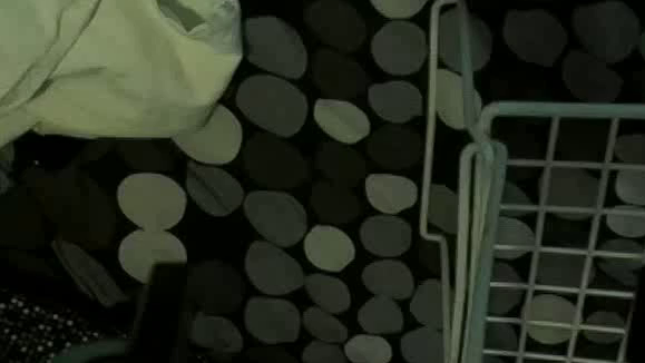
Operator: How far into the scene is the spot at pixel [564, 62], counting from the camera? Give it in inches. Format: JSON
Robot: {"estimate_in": 21.6}
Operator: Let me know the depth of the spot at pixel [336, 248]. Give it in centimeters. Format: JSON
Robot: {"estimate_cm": 66.8}
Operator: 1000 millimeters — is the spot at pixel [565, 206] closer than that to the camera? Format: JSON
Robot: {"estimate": true}
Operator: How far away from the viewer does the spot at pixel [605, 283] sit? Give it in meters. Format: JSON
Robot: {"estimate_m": 0.643}
